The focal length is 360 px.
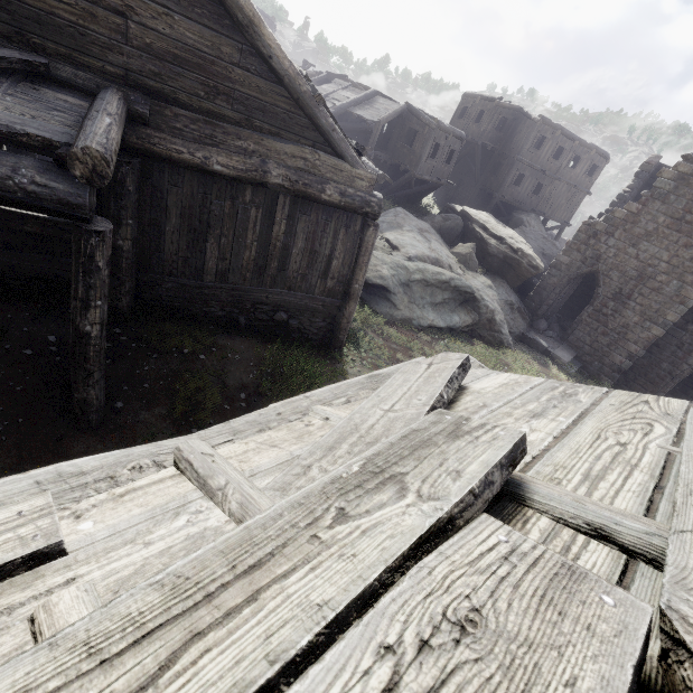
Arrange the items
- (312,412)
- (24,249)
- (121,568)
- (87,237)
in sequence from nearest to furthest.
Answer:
1. (121,568)
2. (312,412)
3. (87,237)
4. (24,249)

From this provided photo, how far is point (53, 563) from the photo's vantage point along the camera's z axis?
1.22 metres

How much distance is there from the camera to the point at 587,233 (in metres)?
18.4

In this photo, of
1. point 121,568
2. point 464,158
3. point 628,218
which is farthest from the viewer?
point 464,158

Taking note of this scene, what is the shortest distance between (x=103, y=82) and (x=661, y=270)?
21626 mm

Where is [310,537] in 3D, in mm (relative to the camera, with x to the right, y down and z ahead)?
(-106, 561, 1056)

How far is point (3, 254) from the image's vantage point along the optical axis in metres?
5.84

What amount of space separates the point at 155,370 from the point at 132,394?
630 mm

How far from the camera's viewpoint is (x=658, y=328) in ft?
56.4

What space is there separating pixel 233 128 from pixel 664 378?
22.5 meters

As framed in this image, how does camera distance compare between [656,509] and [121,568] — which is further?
[656,509]

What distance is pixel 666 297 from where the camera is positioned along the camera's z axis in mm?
16841

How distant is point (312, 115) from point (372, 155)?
55.9 feet

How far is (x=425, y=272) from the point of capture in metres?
14.7

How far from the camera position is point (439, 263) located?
54.8 feet

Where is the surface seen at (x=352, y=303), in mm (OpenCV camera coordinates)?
(132, -1047, 8743)

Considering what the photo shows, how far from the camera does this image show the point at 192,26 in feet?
16.7

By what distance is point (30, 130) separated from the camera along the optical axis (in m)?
3.79

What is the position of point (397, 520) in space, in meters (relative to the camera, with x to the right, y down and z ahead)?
(0.16, 0.52, 1.09)

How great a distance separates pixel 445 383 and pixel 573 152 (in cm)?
3511

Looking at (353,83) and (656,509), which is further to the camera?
(353,83)

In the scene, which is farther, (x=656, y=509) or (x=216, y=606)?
(x=656, y=509)

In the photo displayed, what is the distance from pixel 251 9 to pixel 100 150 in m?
3.22
